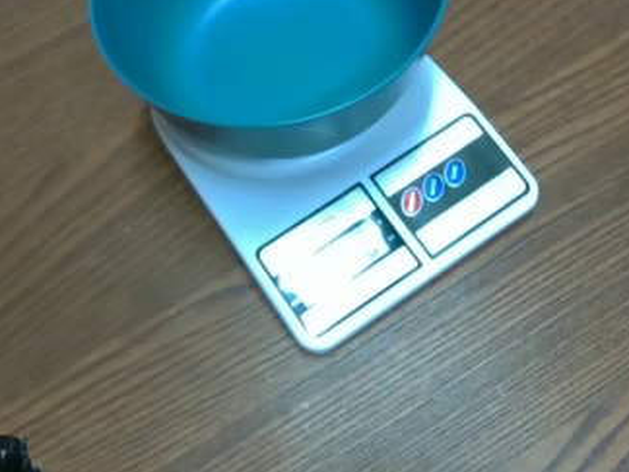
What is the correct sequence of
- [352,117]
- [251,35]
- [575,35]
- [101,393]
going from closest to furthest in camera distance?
[352,117] → [101,393] → [251,35] → [575,35]

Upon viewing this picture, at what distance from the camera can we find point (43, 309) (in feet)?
1.149

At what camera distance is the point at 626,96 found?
0.364 metres

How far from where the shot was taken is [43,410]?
1.078ft

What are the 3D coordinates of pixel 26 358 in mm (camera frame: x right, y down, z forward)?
(-153, 65, 340)

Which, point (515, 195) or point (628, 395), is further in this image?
point (515, 195)

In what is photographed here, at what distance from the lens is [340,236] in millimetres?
328

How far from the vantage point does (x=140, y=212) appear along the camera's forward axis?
1.204ft

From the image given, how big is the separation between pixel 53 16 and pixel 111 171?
0.435 ft

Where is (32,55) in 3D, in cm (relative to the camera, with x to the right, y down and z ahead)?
(-18.4, -11.8, 42.0)

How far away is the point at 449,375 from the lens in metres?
0.314

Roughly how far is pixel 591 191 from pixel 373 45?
0.473 feet

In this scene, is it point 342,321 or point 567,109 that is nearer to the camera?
point 342,321

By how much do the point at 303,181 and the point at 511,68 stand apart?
15.0 centimetres

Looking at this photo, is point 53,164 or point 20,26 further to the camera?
point 20,26

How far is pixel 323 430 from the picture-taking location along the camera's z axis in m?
0.310

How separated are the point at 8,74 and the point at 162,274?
0.595 ft

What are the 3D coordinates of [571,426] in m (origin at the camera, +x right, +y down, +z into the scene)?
(0.125, 0.092, 0.298)

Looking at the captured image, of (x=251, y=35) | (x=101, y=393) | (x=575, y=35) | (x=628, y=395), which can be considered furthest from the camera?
(x=575, y=35)

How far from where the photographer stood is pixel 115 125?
39.2 centimetres

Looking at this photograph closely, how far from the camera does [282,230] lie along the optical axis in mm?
330

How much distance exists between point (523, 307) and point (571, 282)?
3.0 centimetres

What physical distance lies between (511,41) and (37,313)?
319mm
